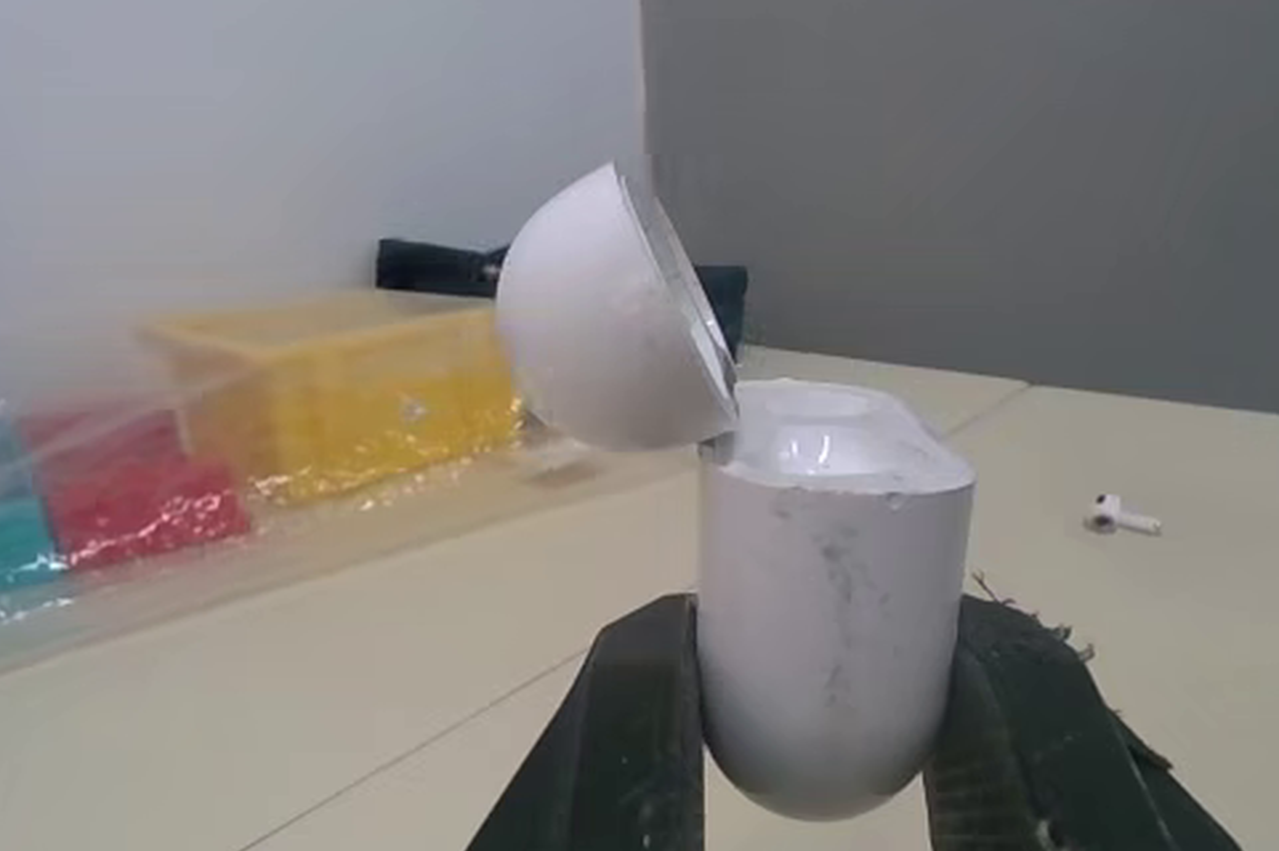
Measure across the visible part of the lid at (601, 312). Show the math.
Physical size: about 2.0 cm
Edges: (557, 198), (655, 449)
Size in the image = sqrt((655 - 557)^2 + (449 - 198)^2) = 269 px
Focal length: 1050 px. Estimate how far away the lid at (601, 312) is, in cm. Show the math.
Distance = focal length * physical size / size in the image = 1050 * 2.0 / 269 = 7.8 cm
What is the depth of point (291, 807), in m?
0.258
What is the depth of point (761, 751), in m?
0.080
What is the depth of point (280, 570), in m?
0.403
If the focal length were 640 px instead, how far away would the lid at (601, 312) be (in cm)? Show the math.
Distance = focal length * physical size / size in the image = 640 * 2.0 / 269 = 4.8 cm
